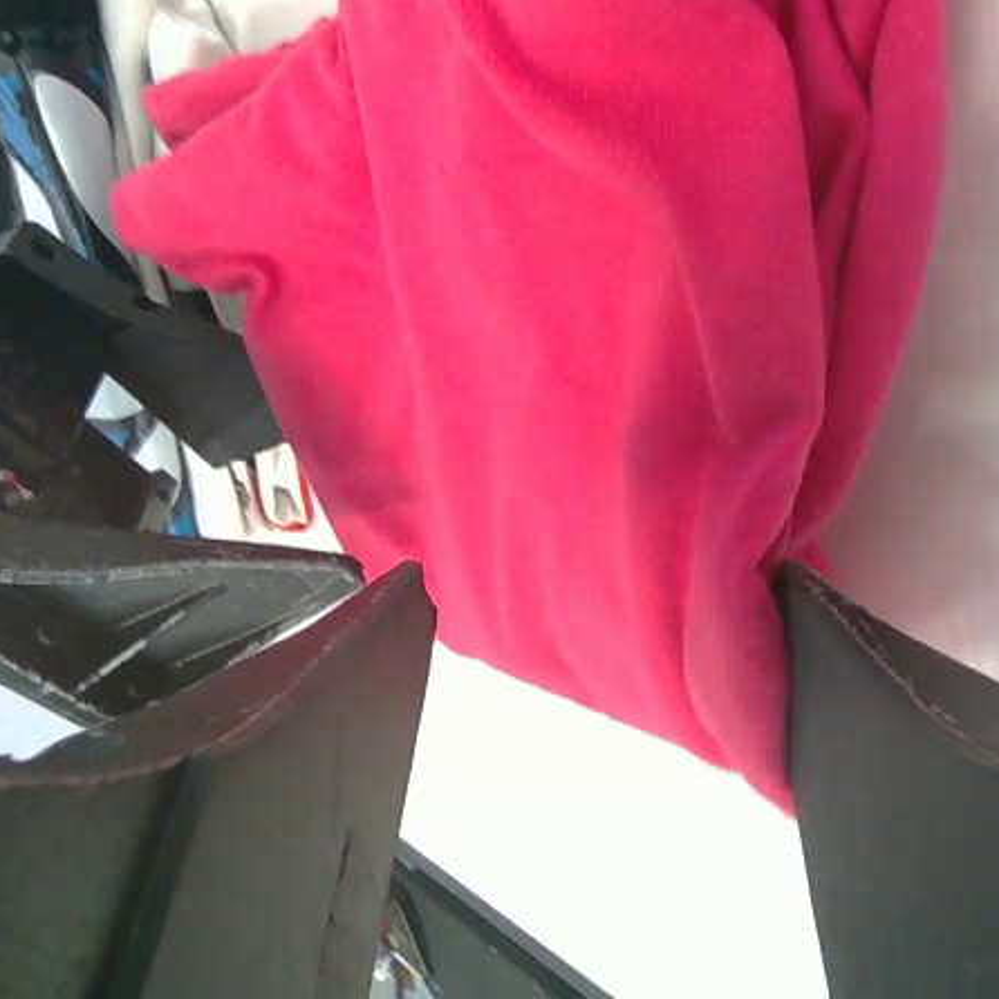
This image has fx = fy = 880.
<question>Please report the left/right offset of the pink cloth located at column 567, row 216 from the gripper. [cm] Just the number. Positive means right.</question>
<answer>-0.3</answer>
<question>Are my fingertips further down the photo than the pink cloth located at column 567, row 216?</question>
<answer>yes</answer>
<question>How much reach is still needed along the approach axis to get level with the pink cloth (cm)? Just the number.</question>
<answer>5.6</answer>
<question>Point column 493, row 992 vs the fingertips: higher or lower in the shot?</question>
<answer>lower</answer>
